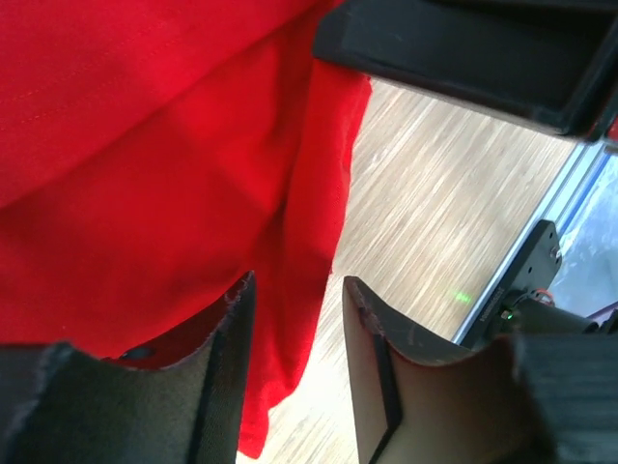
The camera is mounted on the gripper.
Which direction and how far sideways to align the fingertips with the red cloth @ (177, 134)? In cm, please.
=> Something like 4.3 cm left.
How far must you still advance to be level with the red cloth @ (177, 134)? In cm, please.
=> Something like 2.9 cm.
